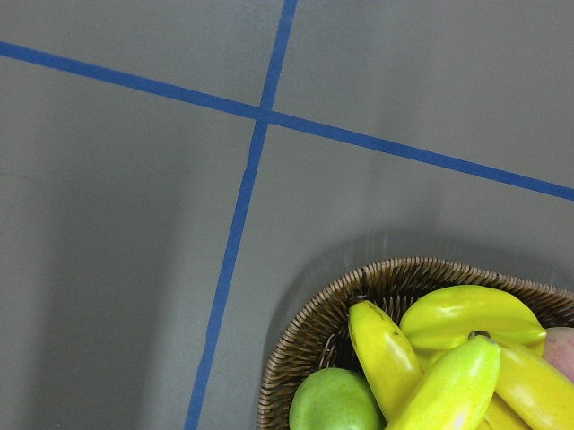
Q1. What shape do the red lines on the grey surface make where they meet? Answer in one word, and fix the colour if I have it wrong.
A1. Blue

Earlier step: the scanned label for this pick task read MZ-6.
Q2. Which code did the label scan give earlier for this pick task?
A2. The label scan gave the code MZ-6.

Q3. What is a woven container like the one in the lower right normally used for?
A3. Holding or carrying things

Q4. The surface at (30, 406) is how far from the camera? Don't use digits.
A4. Thirty-one centimetres.

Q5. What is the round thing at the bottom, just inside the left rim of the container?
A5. A green fruit, possibly an apple

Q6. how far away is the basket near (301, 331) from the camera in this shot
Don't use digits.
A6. Thirty-one centimetres.

